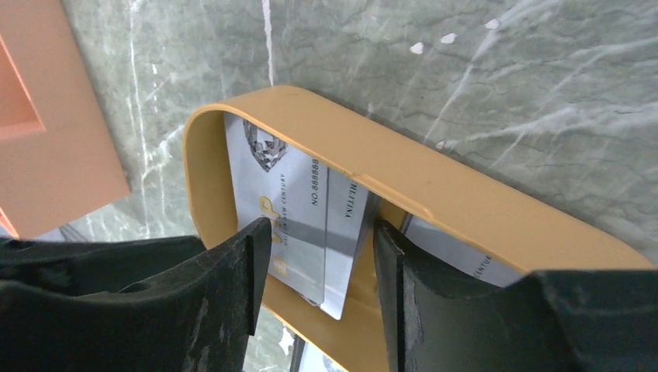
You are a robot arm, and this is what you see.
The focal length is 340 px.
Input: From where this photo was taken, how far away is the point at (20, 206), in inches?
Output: I'd estimate 10.1 inches.
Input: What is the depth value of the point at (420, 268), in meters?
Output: Depth: 0.086 meters.
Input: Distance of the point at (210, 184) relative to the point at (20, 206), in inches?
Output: Around 7.9 inches.
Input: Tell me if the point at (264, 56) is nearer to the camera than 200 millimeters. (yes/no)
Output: Yes
